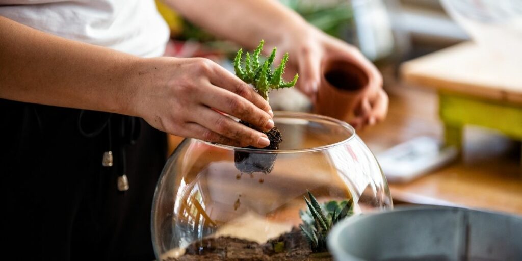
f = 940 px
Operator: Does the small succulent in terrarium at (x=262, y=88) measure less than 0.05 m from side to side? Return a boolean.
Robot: false
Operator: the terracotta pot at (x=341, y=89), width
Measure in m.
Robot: 0.076 m
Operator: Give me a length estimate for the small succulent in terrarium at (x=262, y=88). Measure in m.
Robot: 0.134 m
